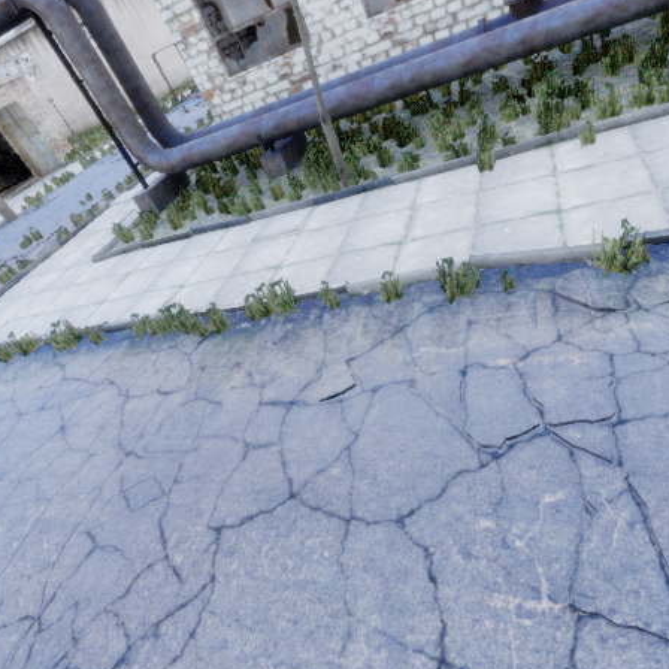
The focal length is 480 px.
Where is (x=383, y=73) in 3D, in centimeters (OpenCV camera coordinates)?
(94, -500, 924)

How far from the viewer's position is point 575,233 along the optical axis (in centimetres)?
528

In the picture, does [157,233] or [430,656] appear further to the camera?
[157,233]

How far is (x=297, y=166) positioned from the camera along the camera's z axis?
36.8ft

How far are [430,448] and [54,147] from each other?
3495 centimetres

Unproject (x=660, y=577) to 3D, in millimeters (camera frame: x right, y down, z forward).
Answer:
(1795, 1335, 2587)

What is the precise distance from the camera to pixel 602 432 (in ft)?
11.0

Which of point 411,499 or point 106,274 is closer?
point 411,499

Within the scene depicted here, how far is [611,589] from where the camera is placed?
8.63 ft

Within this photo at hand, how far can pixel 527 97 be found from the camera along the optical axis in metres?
9.00

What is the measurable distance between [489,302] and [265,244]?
4631 millimetres

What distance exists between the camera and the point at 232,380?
5.64m

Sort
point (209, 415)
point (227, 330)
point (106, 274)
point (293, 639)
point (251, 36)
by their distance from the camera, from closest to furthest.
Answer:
point (293, 639)
point (209, 415)
point (227, 330)
point (106, 274)
point (251, 36)

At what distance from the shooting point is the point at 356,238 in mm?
7243

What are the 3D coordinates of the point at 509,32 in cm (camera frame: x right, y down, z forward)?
(300, -516, 819)

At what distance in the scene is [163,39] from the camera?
1532 inches

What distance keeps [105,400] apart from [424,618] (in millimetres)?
5074

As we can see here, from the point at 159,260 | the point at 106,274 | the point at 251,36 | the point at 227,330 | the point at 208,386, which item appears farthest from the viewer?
the point at 251,36

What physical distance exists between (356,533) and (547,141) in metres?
6.41

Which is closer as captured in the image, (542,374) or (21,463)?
(542,374)

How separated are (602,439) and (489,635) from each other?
1.52m

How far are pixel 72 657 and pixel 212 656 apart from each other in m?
1.27

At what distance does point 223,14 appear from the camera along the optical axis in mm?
15978
